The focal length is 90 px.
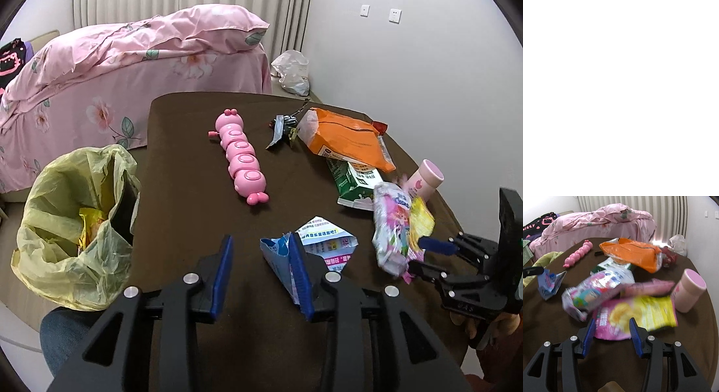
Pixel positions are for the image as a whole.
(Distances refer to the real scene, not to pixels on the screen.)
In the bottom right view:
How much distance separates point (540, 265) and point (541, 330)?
462 millimetres

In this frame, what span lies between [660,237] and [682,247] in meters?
0.697

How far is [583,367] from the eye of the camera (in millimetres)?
86

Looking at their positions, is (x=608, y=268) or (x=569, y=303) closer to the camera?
(x=569, y=303)

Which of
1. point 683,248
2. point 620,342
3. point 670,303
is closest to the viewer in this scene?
point 620,342

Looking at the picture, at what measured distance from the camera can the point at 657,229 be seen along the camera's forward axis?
164.2 cm

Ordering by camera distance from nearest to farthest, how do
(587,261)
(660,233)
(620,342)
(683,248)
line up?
(620,342)
(587,261)
(683,248)
(660,233)

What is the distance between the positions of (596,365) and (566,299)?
0.103 m

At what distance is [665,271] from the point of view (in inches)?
9.17

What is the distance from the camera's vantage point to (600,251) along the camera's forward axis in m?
0.294

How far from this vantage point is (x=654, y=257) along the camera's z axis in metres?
0.195

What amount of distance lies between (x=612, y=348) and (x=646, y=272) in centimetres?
18.5

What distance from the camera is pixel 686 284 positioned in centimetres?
12.1

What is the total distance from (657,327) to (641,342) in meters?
0.053

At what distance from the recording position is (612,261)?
188 millimetres

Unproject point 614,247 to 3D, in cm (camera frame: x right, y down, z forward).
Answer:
(-1.4, -11.5, 21.0)

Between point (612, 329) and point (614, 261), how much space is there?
0.450ft

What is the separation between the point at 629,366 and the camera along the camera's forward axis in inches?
3.64

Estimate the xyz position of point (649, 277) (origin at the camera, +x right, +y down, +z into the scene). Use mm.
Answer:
(66, -39, 210)

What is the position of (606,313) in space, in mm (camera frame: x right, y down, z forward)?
(-19, 27, 124)

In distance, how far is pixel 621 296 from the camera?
0.468 ft

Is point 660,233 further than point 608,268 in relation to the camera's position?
Yes

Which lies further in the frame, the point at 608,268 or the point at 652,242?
the point at 652,242
